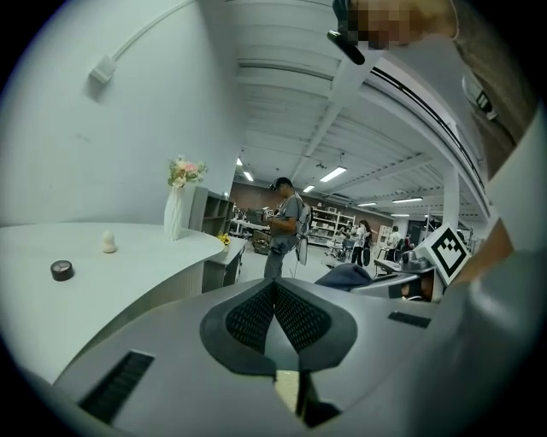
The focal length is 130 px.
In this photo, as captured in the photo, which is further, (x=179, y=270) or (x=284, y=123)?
(x=284, y=123)

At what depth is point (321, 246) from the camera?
5.041 meters

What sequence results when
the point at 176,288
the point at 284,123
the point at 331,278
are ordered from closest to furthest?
the point at 331,278, the point at 176,288, the point at 284,123

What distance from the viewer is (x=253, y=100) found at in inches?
64.13

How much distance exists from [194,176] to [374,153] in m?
3.320

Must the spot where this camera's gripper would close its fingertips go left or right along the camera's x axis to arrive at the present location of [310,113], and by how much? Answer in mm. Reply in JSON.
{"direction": "right", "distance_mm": 600}

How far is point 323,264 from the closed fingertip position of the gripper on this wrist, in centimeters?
405.2

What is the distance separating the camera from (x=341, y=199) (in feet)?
15.752

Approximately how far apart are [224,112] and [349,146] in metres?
2.475

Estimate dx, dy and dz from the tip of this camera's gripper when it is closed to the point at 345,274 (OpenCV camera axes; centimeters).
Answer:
(10.7, 3.6, 7.0)

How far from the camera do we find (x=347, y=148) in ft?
7.962

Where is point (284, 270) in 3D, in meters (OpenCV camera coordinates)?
(0.251, 1.198, 2.832)

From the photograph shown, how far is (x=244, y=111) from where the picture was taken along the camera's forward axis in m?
1.637

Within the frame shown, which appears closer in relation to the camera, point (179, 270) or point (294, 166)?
point (179, 270)

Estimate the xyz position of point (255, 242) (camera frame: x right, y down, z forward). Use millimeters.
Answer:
(-532, 741, 3759)

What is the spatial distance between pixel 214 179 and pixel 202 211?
515mm

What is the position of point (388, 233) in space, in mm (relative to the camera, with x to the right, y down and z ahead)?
(4850, 661, 4391)

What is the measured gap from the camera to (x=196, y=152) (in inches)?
36.38

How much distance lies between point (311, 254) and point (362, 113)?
4150 millimetres

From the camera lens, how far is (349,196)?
16.862ft

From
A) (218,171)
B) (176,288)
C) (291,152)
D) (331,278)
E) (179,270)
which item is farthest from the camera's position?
(291,152)

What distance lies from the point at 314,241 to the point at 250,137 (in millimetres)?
4179

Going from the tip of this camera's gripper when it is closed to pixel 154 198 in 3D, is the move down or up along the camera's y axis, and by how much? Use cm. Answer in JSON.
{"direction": "up", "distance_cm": 17.3}

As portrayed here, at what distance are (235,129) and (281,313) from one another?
204.9cm

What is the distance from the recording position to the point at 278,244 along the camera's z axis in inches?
57.15

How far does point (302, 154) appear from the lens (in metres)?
3.001

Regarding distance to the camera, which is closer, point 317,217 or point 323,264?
point 323,264
